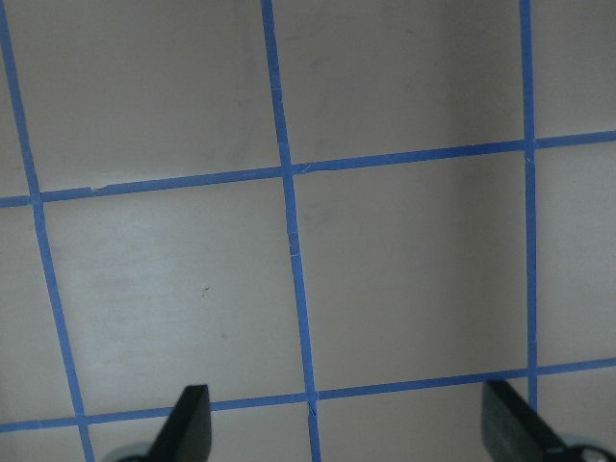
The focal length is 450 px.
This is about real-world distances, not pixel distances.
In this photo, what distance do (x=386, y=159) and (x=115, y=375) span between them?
1.179 feet

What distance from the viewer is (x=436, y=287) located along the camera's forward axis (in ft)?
1.517

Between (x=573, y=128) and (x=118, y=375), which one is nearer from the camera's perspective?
(x=573, y=128)

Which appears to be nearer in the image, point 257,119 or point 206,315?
point 257,119

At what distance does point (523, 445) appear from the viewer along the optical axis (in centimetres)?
11.7

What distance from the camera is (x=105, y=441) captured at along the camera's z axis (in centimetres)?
48.4

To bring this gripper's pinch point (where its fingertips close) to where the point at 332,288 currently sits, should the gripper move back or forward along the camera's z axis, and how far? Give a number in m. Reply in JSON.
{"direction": "forward", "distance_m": 0.300}

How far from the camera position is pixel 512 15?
0.418m

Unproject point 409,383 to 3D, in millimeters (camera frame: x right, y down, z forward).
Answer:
(107, 164, 480)

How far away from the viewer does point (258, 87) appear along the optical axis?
0.424m

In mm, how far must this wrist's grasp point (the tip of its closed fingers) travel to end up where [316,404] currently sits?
347

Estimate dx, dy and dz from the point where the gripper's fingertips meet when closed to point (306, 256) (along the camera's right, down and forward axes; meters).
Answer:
(-0.015, -0.032, 0.294)

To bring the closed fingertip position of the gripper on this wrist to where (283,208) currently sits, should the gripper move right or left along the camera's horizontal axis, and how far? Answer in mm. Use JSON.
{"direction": "left", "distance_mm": 38}

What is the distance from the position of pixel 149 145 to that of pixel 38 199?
0.400 feet

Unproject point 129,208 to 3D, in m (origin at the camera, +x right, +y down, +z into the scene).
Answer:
(-0.178, -0.022, 0.441)

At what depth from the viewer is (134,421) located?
1.578 feet

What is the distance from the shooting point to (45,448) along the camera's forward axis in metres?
0.484

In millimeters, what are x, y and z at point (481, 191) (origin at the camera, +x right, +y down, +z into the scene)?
(171, -40, 446)

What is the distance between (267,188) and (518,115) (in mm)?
254

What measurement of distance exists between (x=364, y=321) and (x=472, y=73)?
26.7 cm

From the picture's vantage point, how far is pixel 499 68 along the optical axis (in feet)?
1.399

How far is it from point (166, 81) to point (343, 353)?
323 mm

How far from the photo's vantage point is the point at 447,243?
0.455m

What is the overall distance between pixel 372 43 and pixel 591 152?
0.796 ft

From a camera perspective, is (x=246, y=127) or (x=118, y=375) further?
(x=118, y=375)
